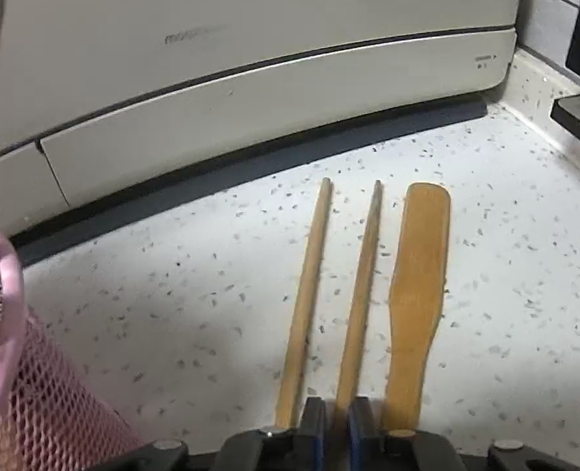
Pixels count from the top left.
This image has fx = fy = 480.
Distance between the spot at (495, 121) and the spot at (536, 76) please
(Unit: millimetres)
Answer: 43 mm
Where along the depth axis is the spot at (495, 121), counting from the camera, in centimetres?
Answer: 30.2 cm
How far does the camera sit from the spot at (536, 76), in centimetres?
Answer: 27.5 cm
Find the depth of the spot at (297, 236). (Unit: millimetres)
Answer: 236 mm
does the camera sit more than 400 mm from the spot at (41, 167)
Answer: nope
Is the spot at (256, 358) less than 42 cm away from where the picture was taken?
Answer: yep
